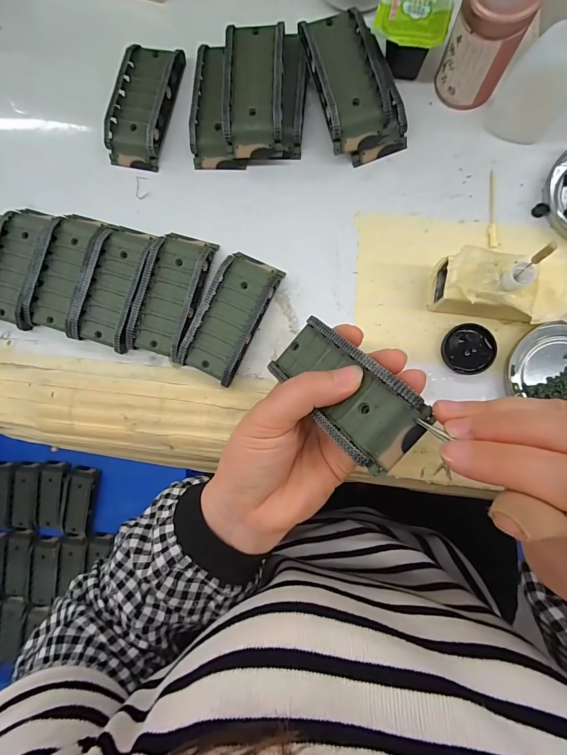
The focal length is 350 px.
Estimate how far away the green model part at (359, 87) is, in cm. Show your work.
Endpoints: (334, 15), (378, 159)
True size ~ 11.2 cm
Size in pixels = sqrt((378 - 334)**2 + (159 - 15)**2) = 151 px
Distance from the camera = focal length * true size / size in pixels = 350 * 11.2 / 151 = 26.0 cm
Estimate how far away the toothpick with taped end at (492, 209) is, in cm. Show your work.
Endpoints: (490, 171), (494, 249)
True size ~ 5.8 cm
Size in pixels = sqrt((494 - 490)**2 + (249 - 171)**2) = 78 px
Distance from the camera = focal length * true size / size in pixels = 350 * 5.8 / 78 = 26.0 cm
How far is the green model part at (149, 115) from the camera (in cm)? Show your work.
Endpoints: (156, 49), (124, 167)
True size ~ 10.0 cm
Size in pixels = sqrt((156 - 124)**2 + (167 - 49)**2) = 122 px
Distance from the camera = focal length * true size / size in pixels = 350 * 10.0 / 122 = 28.7 cm
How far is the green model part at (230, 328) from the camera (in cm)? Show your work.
Endpoints: (257, 260), (202, 371)
True size ~ 9.4 cm
Size in pixels = sqrt((257 - 202)**2 + (371 - 260)**2) = 124 px
Distance from the camera = focal length * true size / size in pixels = 350 * 9.4 / 124 = 26.5 cm
